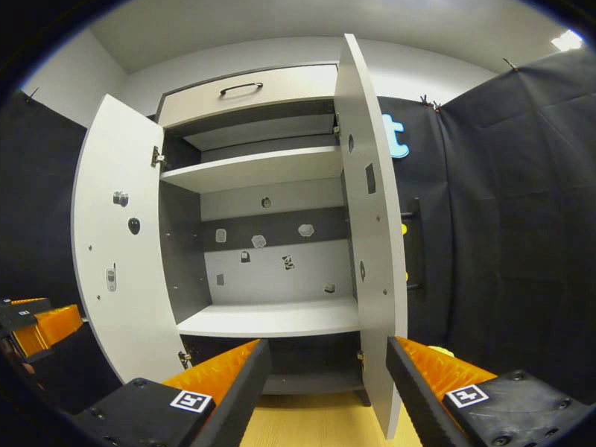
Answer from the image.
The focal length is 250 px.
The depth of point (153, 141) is 526mm.
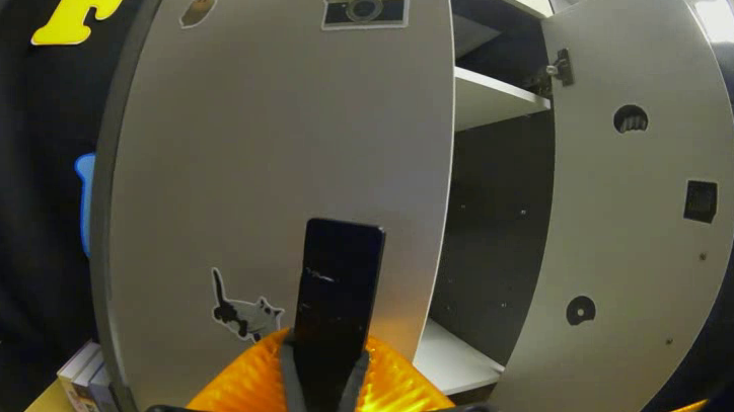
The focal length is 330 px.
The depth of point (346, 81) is 157mm.
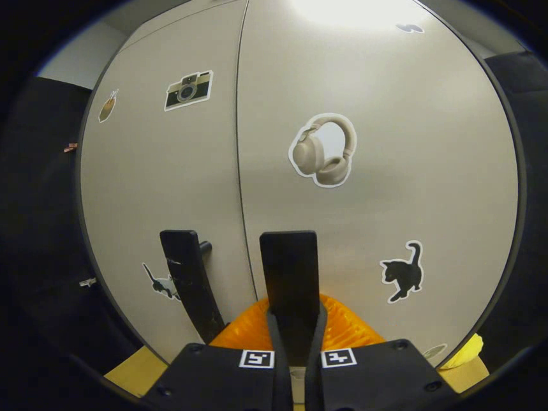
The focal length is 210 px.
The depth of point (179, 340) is 182mm.
